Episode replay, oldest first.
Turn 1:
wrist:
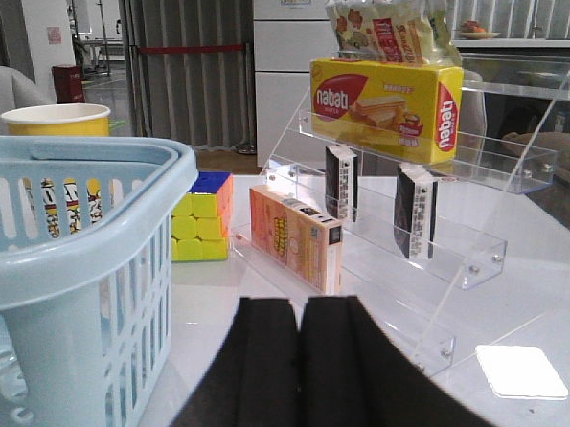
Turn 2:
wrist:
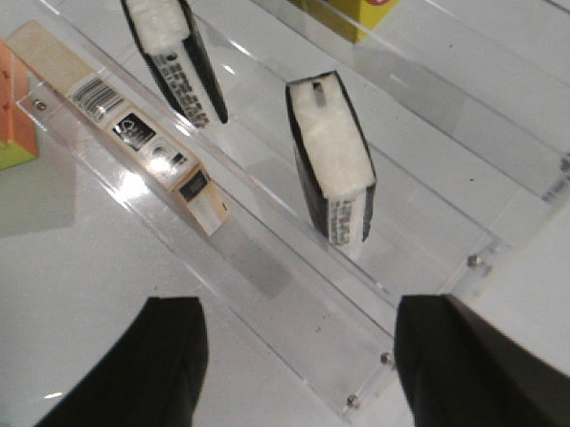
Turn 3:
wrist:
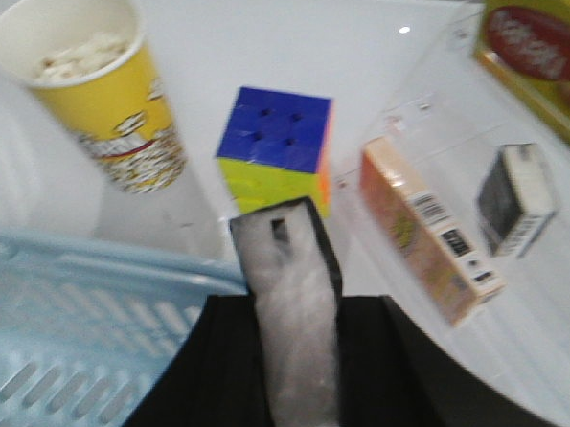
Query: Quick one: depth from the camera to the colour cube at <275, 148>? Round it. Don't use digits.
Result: Forty centimetres
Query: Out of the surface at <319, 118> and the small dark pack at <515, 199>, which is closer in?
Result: The small dark pack at <515, 199>
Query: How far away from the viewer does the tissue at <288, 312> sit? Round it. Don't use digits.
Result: Ten centimetres
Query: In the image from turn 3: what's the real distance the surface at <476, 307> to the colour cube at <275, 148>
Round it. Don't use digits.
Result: Twenty centimetres
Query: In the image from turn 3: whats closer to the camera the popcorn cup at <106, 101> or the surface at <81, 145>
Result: The popcorn cup at <106, 101>
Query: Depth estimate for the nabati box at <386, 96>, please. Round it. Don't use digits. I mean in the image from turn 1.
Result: Forty-eight centimetres
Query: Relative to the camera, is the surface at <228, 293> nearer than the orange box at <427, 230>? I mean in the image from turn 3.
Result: Yep
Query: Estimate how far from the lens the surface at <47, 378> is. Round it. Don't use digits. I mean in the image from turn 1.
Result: Twenty-three centimetres
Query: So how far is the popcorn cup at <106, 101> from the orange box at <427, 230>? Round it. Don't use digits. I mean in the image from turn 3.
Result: Twenty-six centimetres
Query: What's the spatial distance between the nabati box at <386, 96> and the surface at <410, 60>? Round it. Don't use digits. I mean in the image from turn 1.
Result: Five centimetres
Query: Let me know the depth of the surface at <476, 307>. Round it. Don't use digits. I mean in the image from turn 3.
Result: Thirty-six centimetres
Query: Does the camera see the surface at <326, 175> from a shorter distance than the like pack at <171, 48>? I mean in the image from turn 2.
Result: Yep
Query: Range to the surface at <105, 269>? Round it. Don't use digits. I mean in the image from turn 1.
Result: Twenty-one centimetres
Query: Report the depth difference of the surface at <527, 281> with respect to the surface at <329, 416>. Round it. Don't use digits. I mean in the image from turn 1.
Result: Forty-six centimetres
